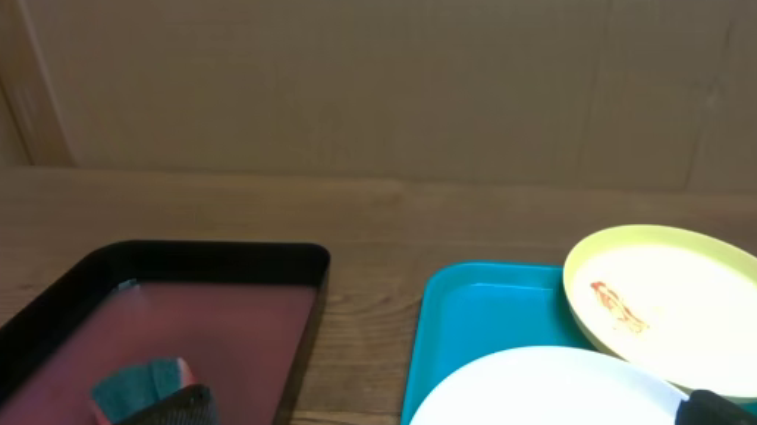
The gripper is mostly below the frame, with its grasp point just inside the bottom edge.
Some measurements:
I need to move sideways to line up with the tray at pixel (495,305), and the move is 4 centimeters to the right.
The TCP must translate sideways to align with the yellow-green plate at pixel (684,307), by 19 centimeters to the right.
